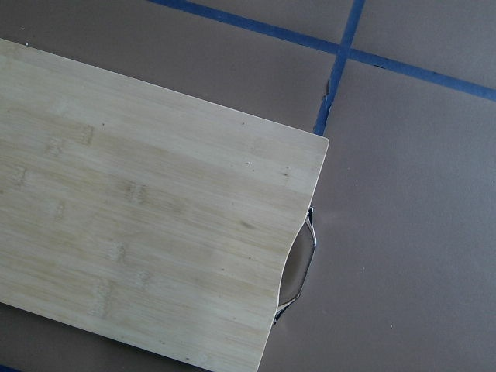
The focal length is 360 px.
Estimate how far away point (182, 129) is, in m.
0.34
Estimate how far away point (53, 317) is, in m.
0.34
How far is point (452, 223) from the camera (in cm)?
34.3
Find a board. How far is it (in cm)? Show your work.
Position in the image: (156, 201)
Endpoints: (90, 331), (165, 88)
Apparent span = sqrt((165 - 90)**2 + (331 - 88)**2) = 254 px
True span ~ 24.3 cm
Distance from the camera = focal length * true span / apparent span = 360 * 24.3 / 254 = 34.4 cm
